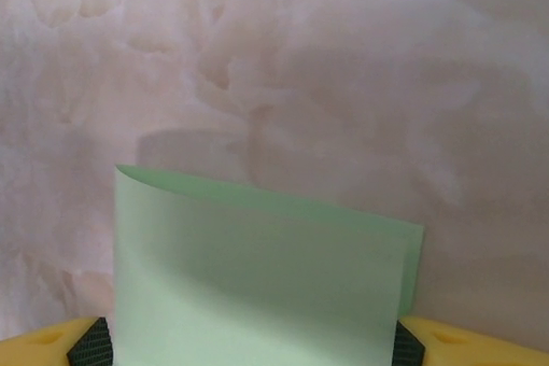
the green paper at (261, 299) approach-axis distance ahead of gripper (inches) = 0.6
